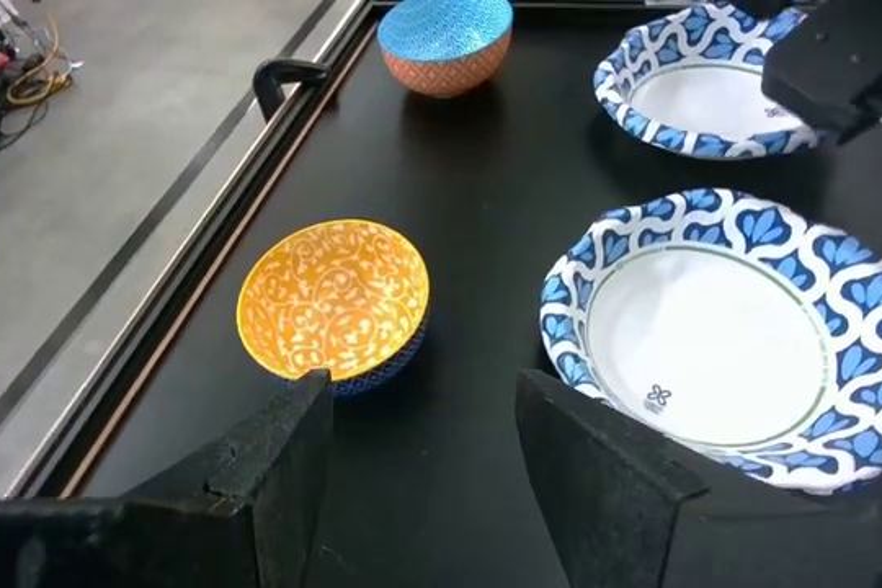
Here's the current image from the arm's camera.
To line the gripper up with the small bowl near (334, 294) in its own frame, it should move 0.042 m to the left and 0.070 m down.
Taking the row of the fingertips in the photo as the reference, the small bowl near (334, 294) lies above it.
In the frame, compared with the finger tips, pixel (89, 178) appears higher.
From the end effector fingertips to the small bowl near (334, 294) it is 0.270 m.
